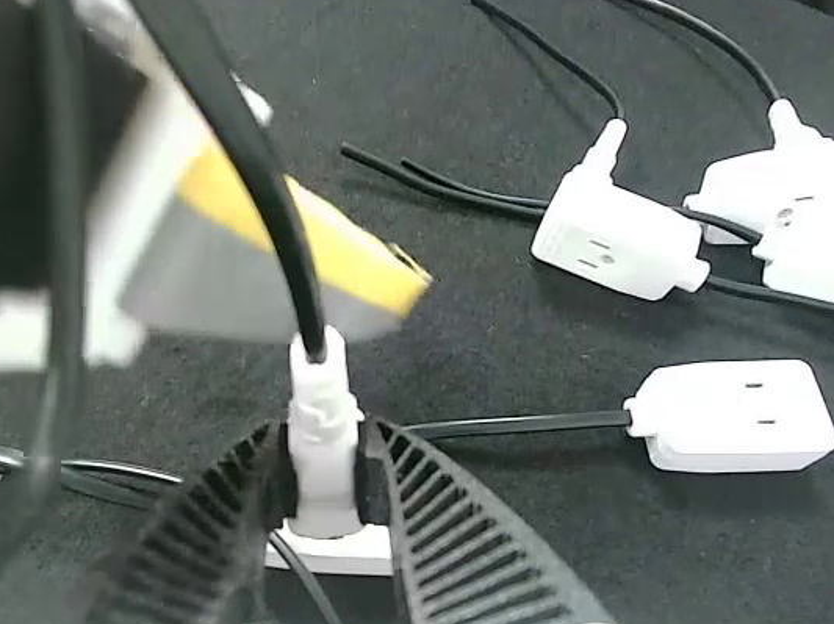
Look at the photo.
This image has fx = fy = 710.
Question: Could you tell me whether the outlet socket would fit into a gap 2 cm wide?
Answer: No.

Question: Say the depth of the white plug. I need it in centimetres. Number only.
Answer: 12.2

Question: Determine the length of the outlet socket. I need it in centimetres. Number only.
Answer: 5.4

